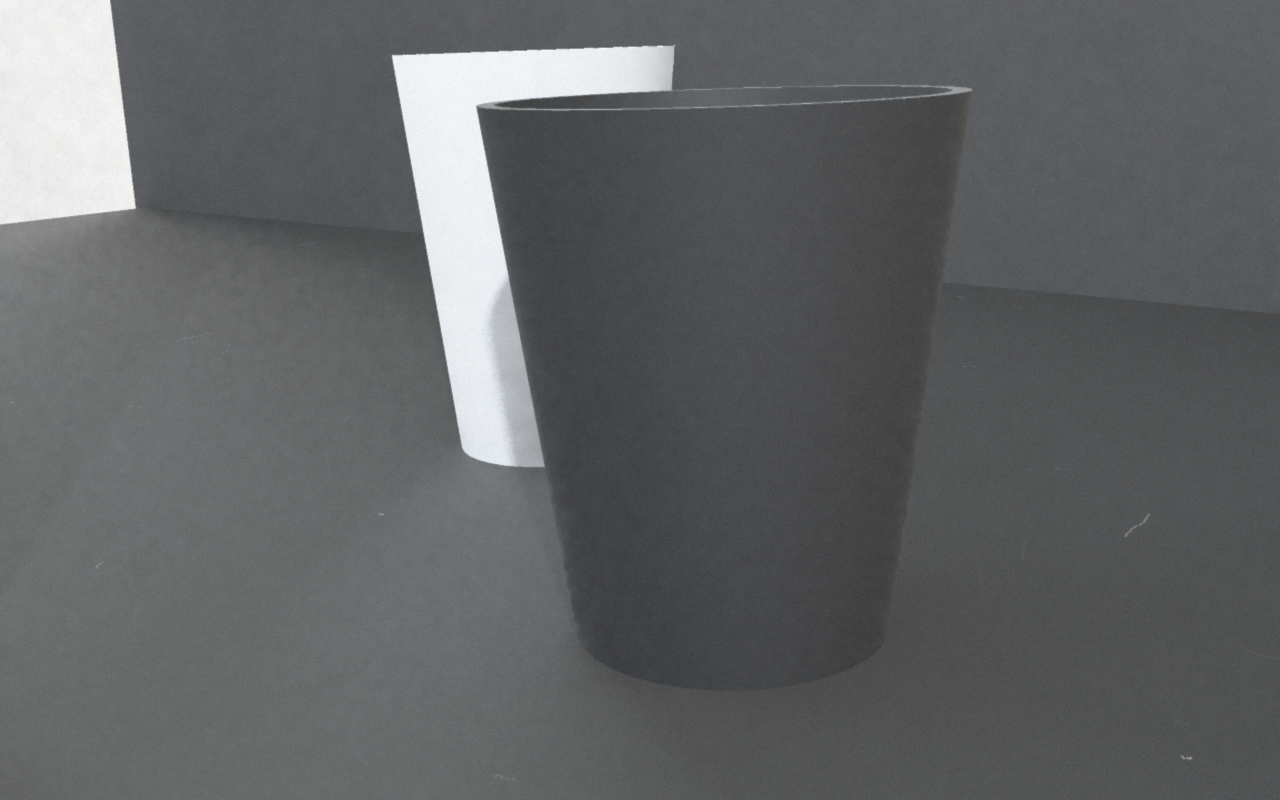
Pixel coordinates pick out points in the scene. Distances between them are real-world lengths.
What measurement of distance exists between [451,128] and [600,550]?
13.9cm

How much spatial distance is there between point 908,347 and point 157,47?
86.3cm

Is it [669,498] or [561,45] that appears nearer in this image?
[669,498]

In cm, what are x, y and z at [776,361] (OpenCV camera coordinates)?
(2.0, -0.6, 20.6)

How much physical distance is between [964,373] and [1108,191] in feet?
0.493

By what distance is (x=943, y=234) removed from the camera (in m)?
0.220

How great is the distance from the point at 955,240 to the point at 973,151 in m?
0.038

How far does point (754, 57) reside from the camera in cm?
63.4

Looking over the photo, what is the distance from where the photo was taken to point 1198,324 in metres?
0.492

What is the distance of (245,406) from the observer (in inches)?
16.68

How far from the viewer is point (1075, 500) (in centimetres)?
31.3

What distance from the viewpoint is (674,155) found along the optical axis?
19.5cm

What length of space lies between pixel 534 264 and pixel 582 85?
11.7 cm

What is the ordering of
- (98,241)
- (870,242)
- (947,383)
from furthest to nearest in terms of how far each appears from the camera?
(98,241), (947,383), (870,242)

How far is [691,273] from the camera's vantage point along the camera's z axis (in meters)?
0.201

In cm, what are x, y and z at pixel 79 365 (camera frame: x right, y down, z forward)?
(-19.7, -1.2, 49.0)

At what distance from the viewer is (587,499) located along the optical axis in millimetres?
226

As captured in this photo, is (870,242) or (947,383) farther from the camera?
(947,383)

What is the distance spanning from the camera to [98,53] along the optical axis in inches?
147.22

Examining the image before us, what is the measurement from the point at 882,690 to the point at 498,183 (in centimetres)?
10.2

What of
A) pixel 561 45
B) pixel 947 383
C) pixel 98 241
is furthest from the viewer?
pixel 98 241

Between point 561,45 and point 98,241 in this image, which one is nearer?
point 561,45

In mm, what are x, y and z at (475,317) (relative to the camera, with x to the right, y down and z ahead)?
(-41, -20, 343)
